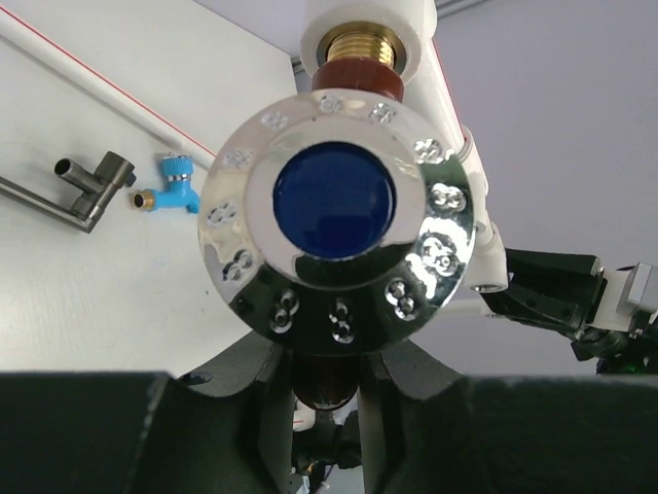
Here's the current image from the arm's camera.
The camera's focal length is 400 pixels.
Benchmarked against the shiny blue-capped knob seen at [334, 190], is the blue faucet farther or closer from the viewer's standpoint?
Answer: Farther.
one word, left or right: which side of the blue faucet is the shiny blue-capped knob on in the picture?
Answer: Right.
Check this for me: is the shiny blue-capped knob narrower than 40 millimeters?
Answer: Yes.
